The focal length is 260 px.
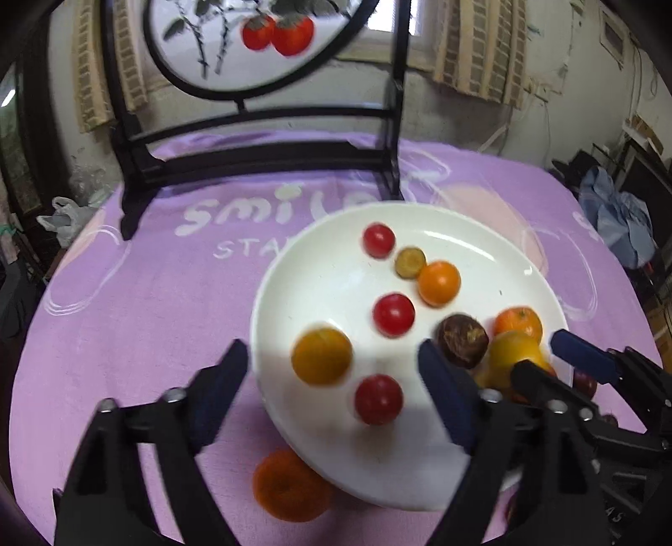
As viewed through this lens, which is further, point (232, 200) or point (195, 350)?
point (232, 200)

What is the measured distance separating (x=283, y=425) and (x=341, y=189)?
10.25 inches

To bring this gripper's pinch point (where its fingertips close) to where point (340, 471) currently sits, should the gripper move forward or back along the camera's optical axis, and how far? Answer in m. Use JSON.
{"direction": "back", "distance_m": 0.025}

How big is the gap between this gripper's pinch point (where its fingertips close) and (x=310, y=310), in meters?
0.065

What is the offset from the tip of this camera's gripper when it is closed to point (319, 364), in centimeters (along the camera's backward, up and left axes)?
(-1.7, -1.7, 0.7)

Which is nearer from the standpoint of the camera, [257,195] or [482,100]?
[257,195]

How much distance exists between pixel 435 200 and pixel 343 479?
0.302m

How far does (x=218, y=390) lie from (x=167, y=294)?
0.552ft

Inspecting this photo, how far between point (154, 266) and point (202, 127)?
6.60 inches

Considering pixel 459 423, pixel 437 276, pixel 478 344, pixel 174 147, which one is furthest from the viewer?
pixel 174 147

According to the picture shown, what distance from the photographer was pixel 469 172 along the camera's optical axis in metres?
0.334

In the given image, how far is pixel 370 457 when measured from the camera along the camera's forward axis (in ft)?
0.413

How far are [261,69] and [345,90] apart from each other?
2.234 ft

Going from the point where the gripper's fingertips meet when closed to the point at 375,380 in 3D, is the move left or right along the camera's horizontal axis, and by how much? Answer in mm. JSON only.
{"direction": "right", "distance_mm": 25}

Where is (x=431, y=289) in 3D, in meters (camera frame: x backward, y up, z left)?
(-0.185, -0.010, -0.075)

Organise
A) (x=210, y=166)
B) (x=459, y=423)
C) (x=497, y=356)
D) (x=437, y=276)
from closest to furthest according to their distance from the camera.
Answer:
(x=459, y=423)
(x=497, y=356)
(x=437, y=276)
(x=210, y=166)

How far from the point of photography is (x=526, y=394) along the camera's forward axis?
8.8 centimetres

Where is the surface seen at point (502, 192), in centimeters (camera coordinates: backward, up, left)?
(-31.0, 12.6, -25.5)

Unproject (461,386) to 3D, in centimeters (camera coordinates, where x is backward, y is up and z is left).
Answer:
(-7.7, -3.9, -4.6)

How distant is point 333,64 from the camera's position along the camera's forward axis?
63.2cm

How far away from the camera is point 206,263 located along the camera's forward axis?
22.4cm

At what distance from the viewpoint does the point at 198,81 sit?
0.678 feet

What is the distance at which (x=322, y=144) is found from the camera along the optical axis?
0.276 m

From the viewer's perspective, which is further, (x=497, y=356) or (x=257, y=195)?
(x=257, y=195)

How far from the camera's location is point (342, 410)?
0.148 metres

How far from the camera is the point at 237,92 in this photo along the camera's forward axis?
212 millimetres

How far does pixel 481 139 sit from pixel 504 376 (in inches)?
41.65
